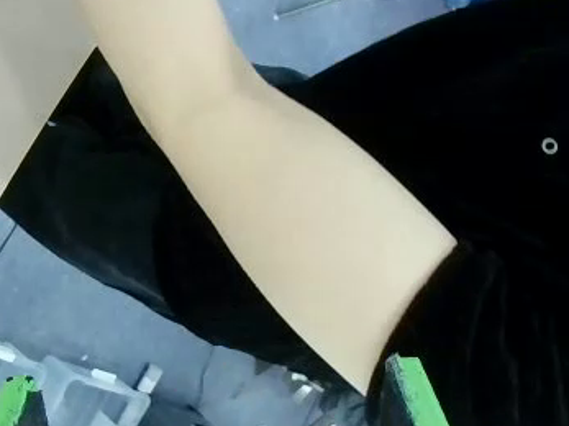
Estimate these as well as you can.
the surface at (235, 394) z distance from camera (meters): 2.49
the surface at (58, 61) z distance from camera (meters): 0.51
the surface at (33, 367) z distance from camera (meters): 1.57
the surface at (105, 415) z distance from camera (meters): 1.86
